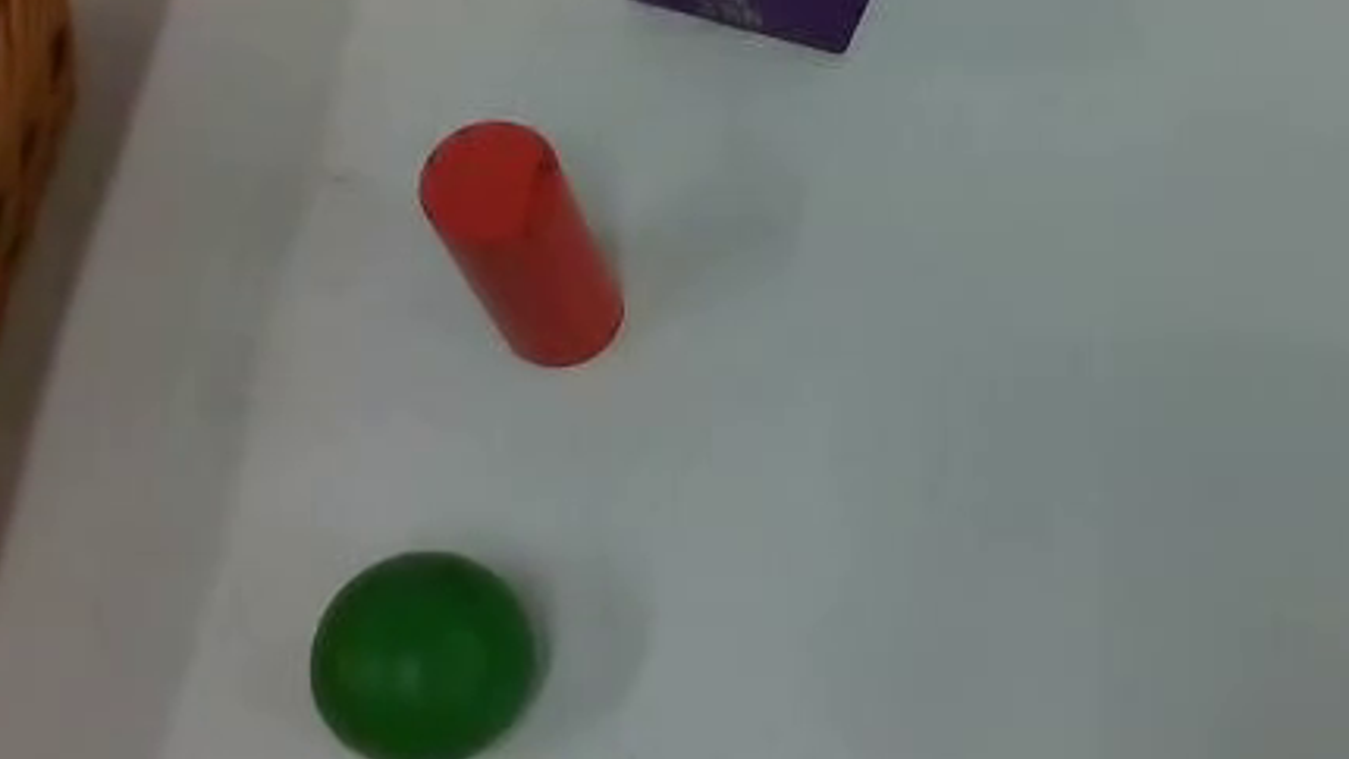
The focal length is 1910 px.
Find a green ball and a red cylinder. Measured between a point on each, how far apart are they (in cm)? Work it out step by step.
Green ball: pixel (431, 657), depth: about 38.1 cm
Red cylinder: pixel (500, 205), depth: about 39.4 cm
Offset across the image: about 9.2 cm
Depth offset = 39.4 - 38.1 = 1.3 cm
Total distance = sqrt(offset across the image^2 + depth offset^2) = sqrt(9.2^2 + 1.3^2) = 9.3 cm
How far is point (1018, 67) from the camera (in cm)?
47.3
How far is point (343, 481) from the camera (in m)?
0.437
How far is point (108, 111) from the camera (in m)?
0.485
